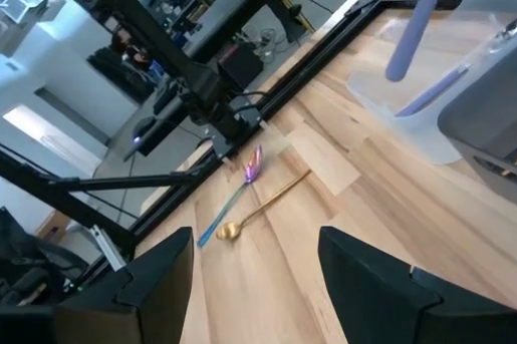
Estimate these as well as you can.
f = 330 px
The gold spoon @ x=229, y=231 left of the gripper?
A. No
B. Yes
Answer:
B
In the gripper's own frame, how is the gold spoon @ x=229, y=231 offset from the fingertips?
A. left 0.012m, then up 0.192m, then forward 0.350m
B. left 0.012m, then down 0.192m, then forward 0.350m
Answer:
B
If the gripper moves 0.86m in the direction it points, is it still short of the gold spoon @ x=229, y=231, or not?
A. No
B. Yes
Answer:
A
